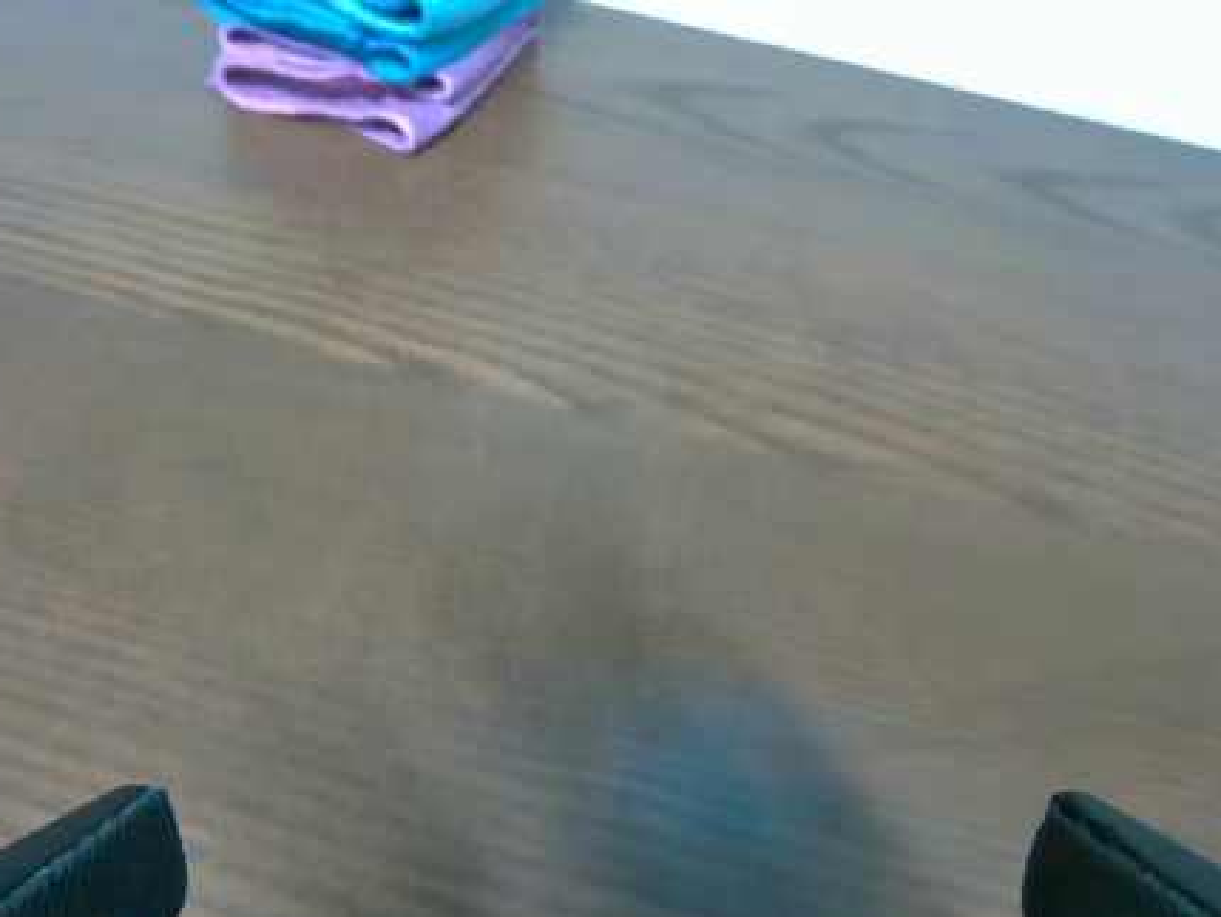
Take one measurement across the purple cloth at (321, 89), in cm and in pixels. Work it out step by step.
Real size ≈ 12.5 cm
Edge pixels: (220, 92), (492, 84)
Size in the image = √((492 − 220)² + (92 − 84)²) = 272 px
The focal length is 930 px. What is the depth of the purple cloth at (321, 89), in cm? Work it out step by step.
Depth = focal length × real size / size in the image = 930 × 12.5 / 272 = 42.7 cm
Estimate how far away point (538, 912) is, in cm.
21.0
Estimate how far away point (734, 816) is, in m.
0.232
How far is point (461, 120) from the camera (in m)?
0.436
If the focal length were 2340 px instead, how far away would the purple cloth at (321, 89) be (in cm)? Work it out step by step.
Depth = focal length × real size / size in the image = 2340 × 12.5 / 272 = 107.5 cm
